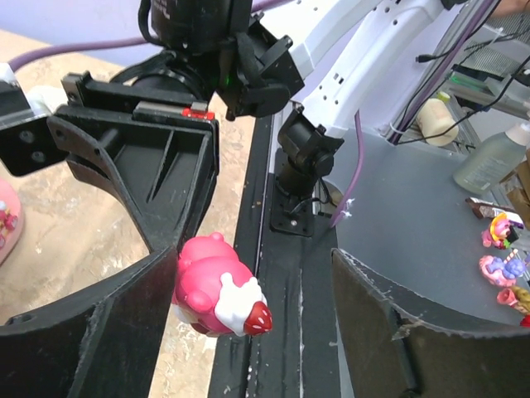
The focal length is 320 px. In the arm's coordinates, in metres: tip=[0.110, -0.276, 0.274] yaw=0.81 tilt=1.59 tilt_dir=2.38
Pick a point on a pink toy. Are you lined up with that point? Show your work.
Pink toy: at (218, 296)
Going straight down, the gripper lands at: (196, 392)
Error right in the picture ~ -0.014 m, ignoring height (the point only appears right of the landing spot because of the viewpoint)
Error up in the picture ~ -0.023 m, ignoring height (the point only appears above the landing spot because of the viewpoint)
Picture right, in the arm's axes = (cos(yaw), sin(yaw)) = (cos(0.81), sin(0.81)) = (0.689, 0.724)
Picture up, in the arm's axes = (-sin(yaw), cos(yaw)) = (-0.724, 0.689)
Move = error right * picture right + error up * picture up = -0.014 * (0.689, 0.724) + (-0.023) * (-0.724, 0.689) = (0.007, -0.026) m
Goal = tip + move = (0.110, -0.276) + (0.007, -0.026) = (0.117, -0.302) m
Length of the move = sqrt(0.007**2 + (-0.026)**2) = 0.027 m
Lined up (within 0.02 m)? 0.027 >= 0.02, so no
